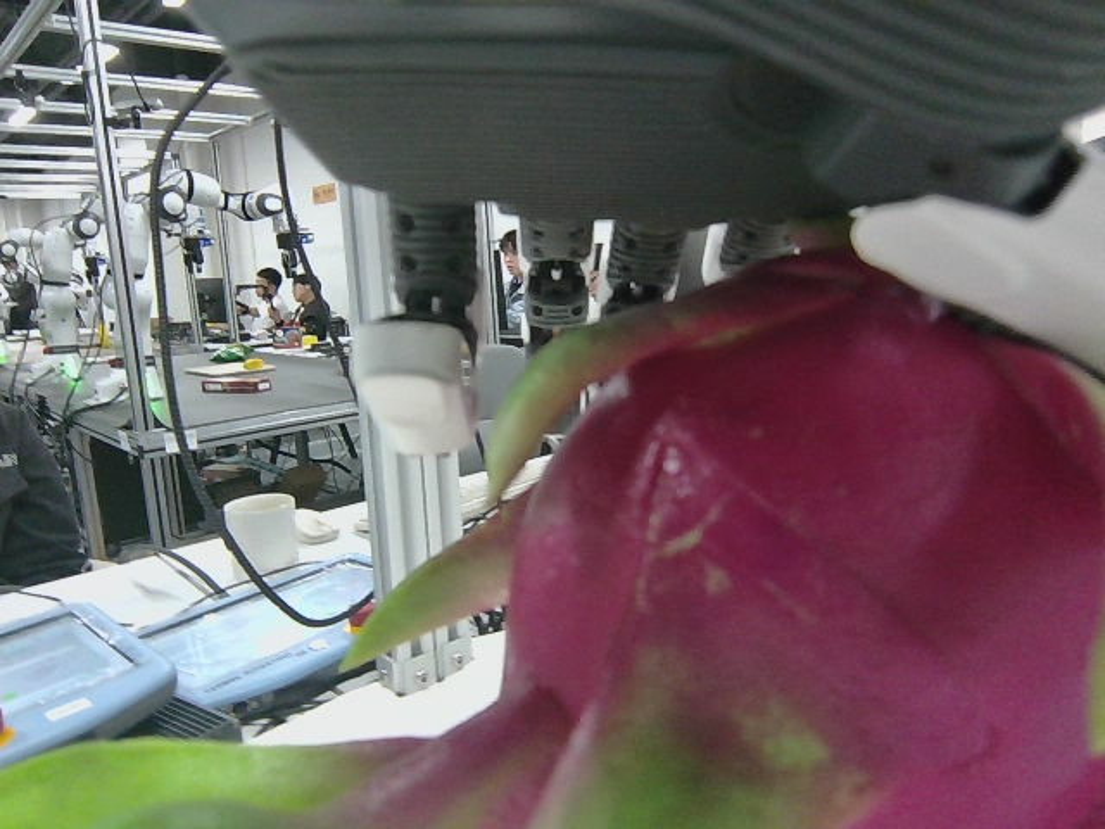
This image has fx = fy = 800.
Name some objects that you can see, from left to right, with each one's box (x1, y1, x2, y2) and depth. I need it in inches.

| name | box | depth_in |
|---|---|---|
| white mug | [223, 492, 299, 580] | 39.1 |
| white computer mouse | [295, 508, 338, 544] | 44.1 |

